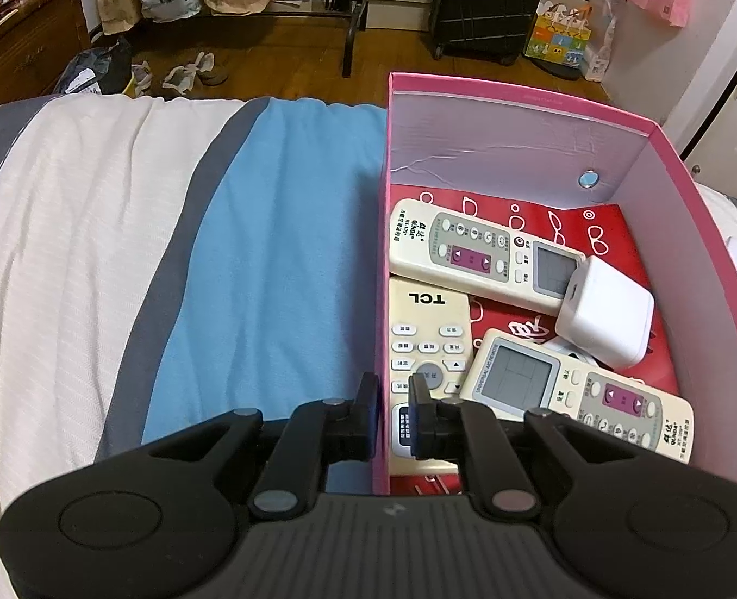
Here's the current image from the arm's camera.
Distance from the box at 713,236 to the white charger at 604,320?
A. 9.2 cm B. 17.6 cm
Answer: A
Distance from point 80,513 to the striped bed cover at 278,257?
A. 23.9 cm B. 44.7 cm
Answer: A
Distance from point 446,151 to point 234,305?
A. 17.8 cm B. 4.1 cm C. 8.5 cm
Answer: A
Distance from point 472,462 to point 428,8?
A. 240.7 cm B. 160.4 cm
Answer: B
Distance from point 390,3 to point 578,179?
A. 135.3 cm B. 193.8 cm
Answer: A
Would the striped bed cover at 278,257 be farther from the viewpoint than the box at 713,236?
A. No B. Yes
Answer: B
